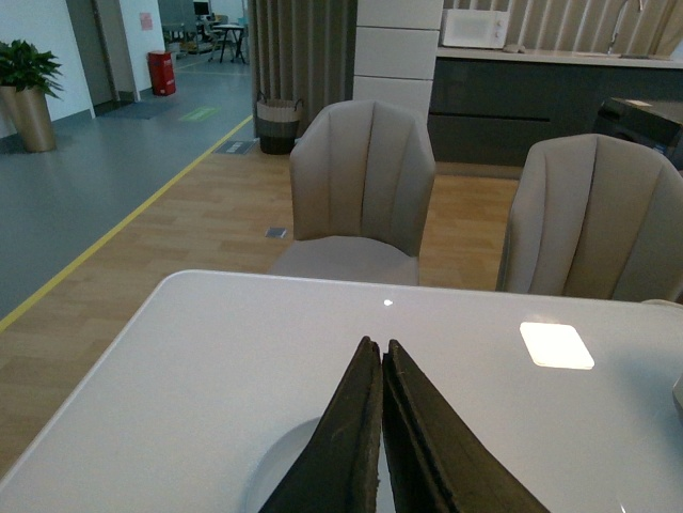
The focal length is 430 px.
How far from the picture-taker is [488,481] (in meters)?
0.061

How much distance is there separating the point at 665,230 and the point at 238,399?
1.072 m

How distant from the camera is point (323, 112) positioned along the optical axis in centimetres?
117.3

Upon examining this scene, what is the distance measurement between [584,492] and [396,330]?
0.313 meters

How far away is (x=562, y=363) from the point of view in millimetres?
613

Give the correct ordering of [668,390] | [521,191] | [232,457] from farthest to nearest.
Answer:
[521,191] → [668,390] → [232,457]

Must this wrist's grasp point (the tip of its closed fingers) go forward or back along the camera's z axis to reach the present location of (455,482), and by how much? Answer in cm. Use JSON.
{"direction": "back", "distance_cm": 4.1}

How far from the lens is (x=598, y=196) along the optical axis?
1066 millimetres

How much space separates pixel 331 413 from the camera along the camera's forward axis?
7.3 cm

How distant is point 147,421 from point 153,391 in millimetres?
48

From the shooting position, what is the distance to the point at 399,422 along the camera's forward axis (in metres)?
0.079

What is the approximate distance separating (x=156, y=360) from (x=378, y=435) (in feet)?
1.992

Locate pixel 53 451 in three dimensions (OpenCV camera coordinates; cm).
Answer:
(-32.3, 21.2, 47.5)

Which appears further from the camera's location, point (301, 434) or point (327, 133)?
point (327, 133)

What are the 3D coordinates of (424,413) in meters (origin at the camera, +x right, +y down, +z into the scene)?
(0.014, 0.026, 0.074)

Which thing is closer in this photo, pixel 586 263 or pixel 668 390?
pixel 668 390

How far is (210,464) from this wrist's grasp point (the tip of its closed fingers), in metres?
0.436

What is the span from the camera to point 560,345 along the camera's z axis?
64.7 centimetres

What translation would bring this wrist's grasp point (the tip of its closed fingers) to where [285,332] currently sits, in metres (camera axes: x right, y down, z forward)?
(-0.095, 0.088, 0.561)

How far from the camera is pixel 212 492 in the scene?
431mm

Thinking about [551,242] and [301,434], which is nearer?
[301,434]

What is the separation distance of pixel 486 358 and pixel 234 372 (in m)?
0.360

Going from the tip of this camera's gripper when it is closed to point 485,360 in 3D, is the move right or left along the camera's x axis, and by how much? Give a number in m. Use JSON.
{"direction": "right", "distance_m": 0.200}

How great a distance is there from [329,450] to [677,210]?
1245 millimetres

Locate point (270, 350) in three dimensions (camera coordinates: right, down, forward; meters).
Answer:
(-0.104, 0.129, 0.628)

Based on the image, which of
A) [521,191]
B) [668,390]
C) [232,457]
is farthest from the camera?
[521,191]

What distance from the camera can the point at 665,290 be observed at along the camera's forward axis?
1.047 metres
